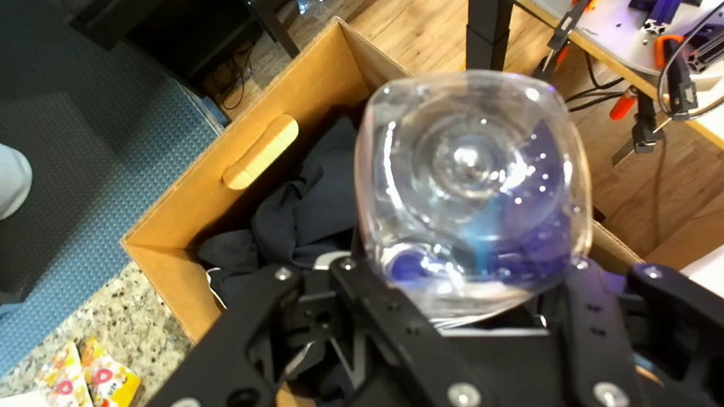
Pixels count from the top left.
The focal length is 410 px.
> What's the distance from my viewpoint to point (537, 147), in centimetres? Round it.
12
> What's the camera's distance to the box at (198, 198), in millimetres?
456
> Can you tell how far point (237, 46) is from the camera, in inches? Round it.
70
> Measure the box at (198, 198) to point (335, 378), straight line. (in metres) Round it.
0.25
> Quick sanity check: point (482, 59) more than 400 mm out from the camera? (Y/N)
Y
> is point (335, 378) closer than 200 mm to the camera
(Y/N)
N
